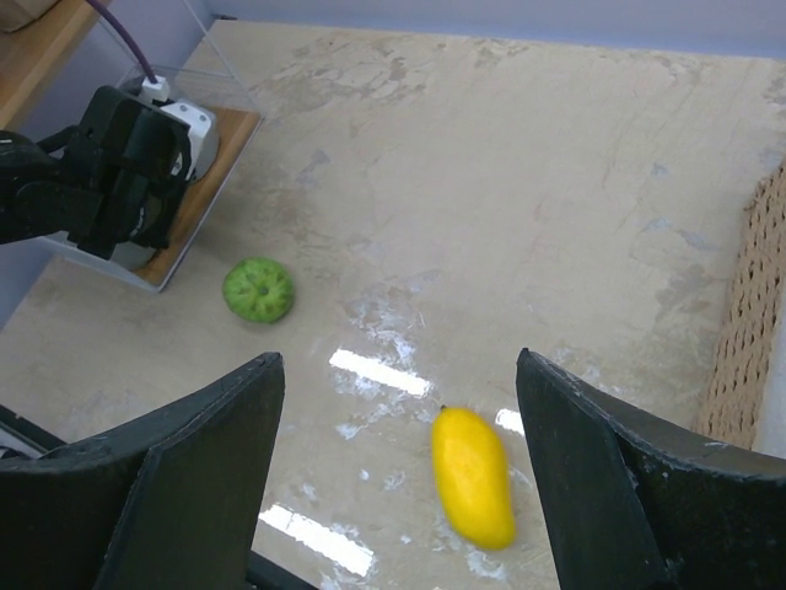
- Is the green fruit at (258, 288) positioned less than 56 cm from the arm's fingertips? (Y/N)
- Y
- Is the yellow mango at (468, 451) positioned less than 10 cm from the arm's fingertips? (Y/N)
- N
